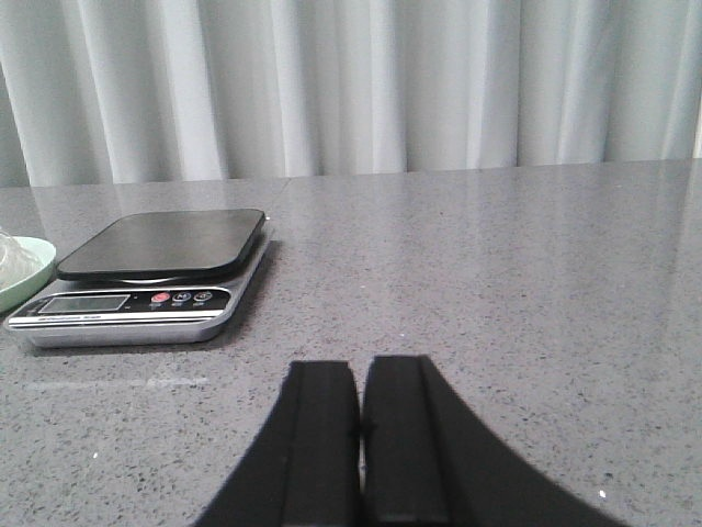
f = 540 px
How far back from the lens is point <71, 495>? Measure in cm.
Somewhere near 24 cm.
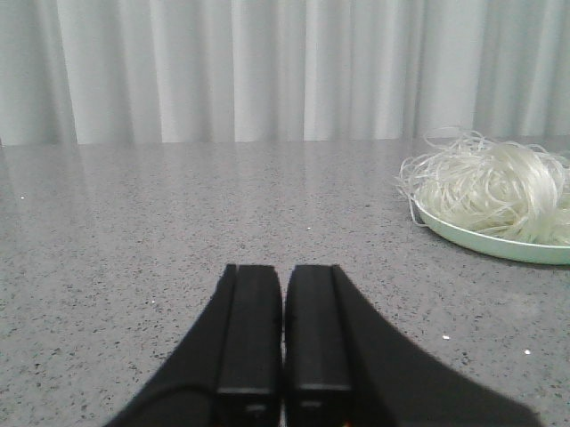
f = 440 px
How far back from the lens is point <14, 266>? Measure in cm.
Somewhere near 36 cm.
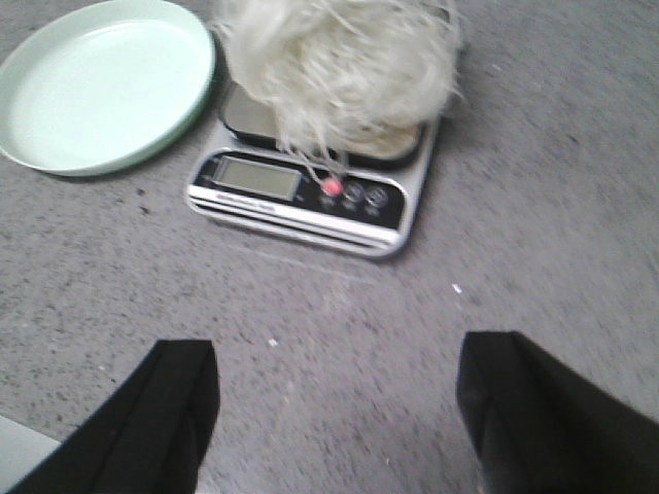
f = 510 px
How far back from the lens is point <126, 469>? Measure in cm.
Somewhere near 7 cm.
